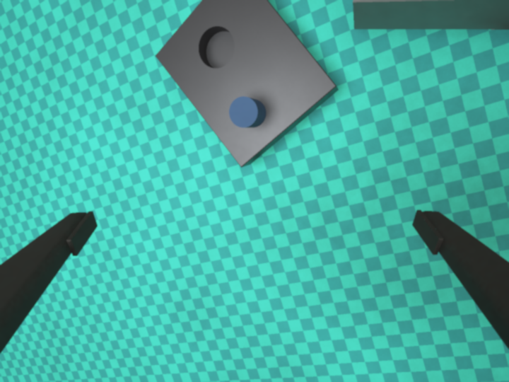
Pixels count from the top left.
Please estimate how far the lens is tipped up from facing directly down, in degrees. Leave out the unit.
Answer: 21
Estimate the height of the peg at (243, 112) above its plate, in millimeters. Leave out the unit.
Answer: 17
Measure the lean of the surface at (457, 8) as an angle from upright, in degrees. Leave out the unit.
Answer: 0
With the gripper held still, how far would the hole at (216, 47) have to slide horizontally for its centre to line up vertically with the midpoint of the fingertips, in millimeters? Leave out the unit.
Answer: 90
